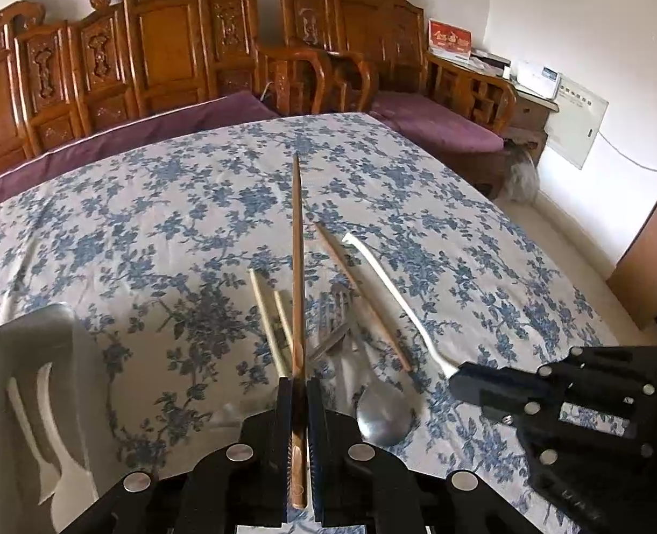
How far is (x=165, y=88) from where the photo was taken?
0.957 metres

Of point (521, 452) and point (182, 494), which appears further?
point (521, 452)

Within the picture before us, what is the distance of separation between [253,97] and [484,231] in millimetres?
962

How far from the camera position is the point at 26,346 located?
202 mm

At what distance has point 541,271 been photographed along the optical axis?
386 mm

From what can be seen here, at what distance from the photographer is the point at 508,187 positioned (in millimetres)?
1497

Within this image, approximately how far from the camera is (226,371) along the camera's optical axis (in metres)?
0.246

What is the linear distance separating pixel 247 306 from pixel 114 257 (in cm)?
17.9

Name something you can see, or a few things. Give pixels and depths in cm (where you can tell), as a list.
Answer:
- metal spoon [384,413]: 22.8 cm
- metal fork [336,311]: 30.0 cm
- dark brown wooden chopstick [296,273]

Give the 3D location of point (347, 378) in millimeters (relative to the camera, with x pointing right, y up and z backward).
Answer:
(16, -88, -253)

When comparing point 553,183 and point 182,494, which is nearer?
point 182,494

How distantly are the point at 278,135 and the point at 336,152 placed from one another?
0.385 ft

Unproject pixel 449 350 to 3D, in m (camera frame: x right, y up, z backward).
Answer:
(0.112, -0.073, -0.283)

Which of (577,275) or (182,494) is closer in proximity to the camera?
(182,494)

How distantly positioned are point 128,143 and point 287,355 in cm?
87.2

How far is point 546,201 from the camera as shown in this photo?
1.520 m

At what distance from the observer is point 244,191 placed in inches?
16.80

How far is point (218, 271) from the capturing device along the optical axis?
12.62 inches
